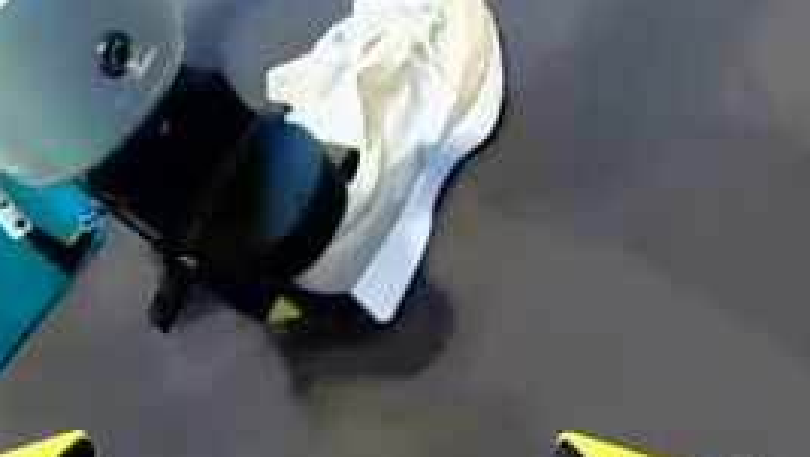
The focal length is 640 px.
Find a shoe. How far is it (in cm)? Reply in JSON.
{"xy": [403, 83], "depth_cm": 38.1}
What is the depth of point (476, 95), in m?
0.431
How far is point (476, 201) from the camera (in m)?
0.424
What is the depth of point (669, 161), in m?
0.358
